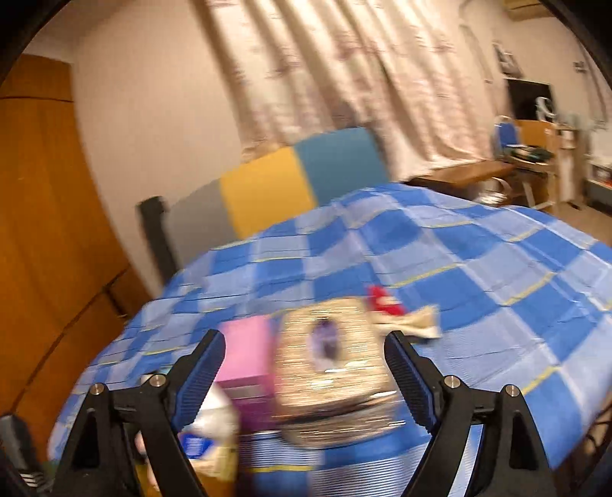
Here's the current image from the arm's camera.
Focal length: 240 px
the point at <215, 417> camera depth: 25 cm
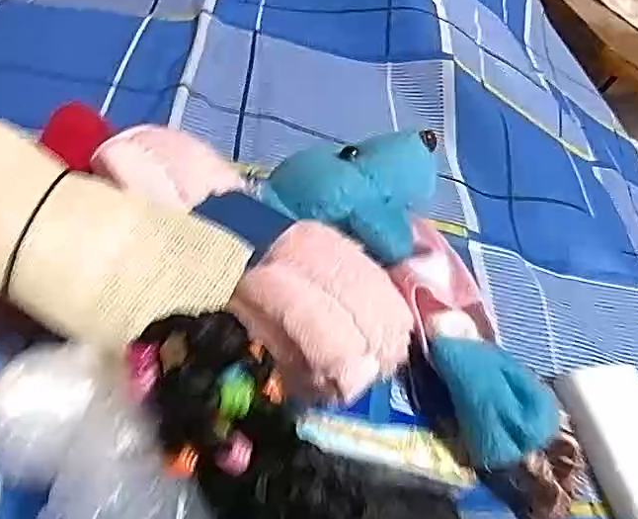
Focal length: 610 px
the point at <427, 147> camera depth: 24 cm
